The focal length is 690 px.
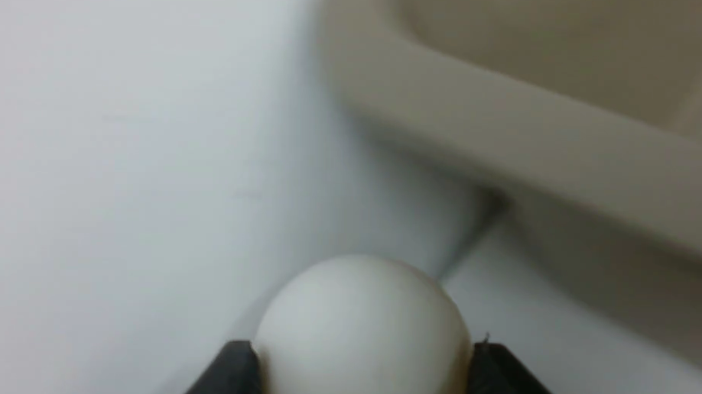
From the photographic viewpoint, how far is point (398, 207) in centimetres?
16.2

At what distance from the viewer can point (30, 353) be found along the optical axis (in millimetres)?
105

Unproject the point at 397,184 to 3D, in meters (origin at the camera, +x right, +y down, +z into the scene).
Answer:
(0.011, -0.003, 0.158)

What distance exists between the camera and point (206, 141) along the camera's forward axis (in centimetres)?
11.6

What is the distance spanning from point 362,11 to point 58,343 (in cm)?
7.4

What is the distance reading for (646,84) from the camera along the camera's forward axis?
18.1 cm

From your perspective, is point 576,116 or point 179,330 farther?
point 179,330

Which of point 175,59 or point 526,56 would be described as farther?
point 526,56

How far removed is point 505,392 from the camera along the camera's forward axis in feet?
0.317

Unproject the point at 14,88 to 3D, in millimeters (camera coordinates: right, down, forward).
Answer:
(-44, -14, 91)

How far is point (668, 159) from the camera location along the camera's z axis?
8.9cm

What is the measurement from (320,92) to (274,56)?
1.4 cm

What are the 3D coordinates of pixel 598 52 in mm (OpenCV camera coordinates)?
(57, -33, 160)

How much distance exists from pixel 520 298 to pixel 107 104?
136 mm

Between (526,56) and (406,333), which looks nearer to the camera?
(406,333)

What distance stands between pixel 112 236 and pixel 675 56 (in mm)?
153

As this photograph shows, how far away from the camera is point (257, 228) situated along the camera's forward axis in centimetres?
13.0

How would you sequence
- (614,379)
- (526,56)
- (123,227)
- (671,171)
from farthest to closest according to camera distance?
(614,379), (526,56), (123,227), (671,171)

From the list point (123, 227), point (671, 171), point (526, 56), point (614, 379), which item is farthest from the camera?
point (614, 379)

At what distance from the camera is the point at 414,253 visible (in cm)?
17.6

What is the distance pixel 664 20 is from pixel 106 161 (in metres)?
0.143

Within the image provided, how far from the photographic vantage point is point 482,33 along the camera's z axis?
135 mm

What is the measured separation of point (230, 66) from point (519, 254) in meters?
0.122
